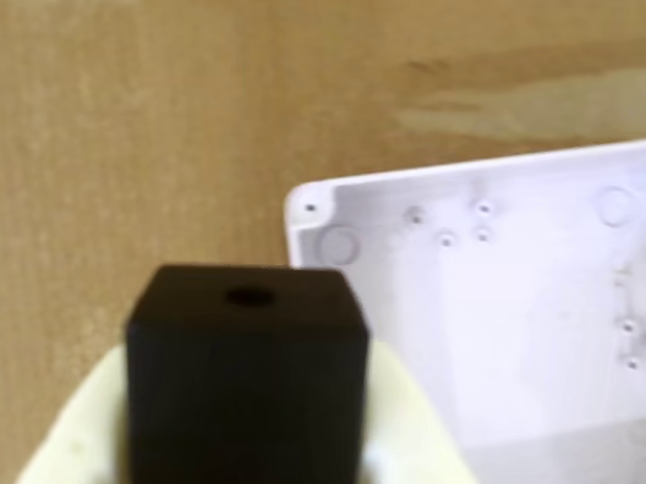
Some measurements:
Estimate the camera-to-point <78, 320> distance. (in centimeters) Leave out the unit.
30.5
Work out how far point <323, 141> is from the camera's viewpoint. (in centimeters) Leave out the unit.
30.7
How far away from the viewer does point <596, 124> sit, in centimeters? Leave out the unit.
32.1
